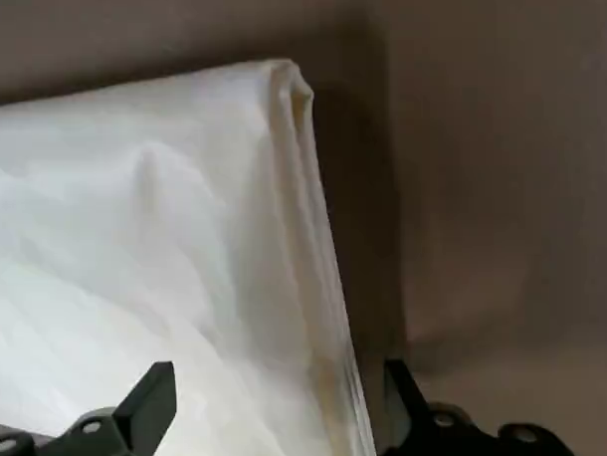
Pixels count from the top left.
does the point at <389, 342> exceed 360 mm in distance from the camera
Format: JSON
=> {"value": false}
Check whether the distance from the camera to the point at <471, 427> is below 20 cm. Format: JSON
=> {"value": true}
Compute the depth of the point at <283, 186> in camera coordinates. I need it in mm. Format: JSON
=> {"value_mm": 104}
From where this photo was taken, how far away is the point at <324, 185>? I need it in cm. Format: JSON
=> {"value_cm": 11.7}
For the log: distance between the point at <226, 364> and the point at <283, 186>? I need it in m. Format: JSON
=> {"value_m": 0.090}
